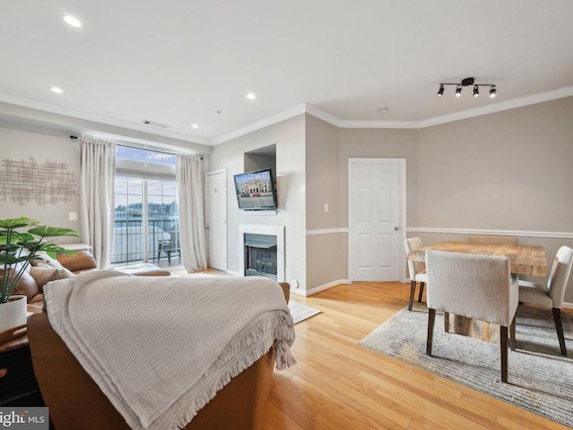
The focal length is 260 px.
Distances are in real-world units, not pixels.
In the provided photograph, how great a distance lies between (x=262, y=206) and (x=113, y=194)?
8.03ft

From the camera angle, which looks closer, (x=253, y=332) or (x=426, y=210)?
(x=253, y=332)

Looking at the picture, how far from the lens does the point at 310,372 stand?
1837 millimetres

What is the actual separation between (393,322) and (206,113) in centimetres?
369

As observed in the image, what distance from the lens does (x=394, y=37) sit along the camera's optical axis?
212 centimetres

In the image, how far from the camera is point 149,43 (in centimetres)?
230

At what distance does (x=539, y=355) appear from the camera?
73.9 inches

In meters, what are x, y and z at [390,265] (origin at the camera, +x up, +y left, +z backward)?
(-0.81, -1.69, -4.03)

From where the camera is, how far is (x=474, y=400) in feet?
4.87

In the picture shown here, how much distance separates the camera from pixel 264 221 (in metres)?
4.19

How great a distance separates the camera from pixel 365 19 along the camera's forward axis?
193 cm

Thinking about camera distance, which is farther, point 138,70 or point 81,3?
point 138,70

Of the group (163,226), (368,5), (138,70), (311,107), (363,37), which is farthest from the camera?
(163,226)

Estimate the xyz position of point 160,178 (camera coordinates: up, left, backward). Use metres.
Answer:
(0.69, 2.37, -5.02)

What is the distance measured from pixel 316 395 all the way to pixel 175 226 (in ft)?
14.4

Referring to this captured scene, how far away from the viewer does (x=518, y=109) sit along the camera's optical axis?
314cm

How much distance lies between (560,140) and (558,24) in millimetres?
1642

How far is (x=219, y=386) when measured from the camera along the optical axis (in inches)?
38.9

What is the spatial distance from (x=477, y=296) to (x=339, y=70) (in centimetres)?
242

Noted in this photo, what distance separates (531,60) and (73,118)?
558 cm

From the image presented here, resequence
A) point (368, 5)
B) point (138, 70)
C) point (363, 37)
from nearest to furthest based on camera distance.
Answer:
point (368, 5) → point (363, 37) → point (138, 70)

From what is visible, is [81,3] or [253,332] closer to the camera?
[253,332]

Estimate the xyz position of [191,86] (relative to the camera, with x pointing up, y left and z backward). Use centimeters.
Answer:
(150, 109, -305)
